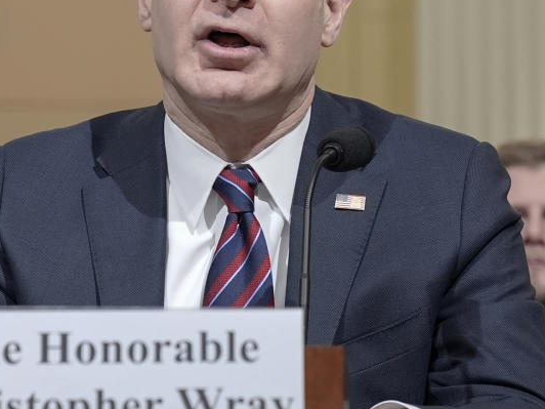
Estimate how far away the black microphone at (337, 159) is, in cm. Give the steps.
Edge pixels: (374, 142), (304, 334)
Physical size parallel to the image plane ~ 29.0 cm
Size in pixels = sqrt((374 - 304)**2 + (334 - 142)**2) = 204 px
Focal length ~ 1480 px
Distance from the camera = focal length * physical size / size in pixels = 1480 * 29.0 / 204 = 210.4 cm
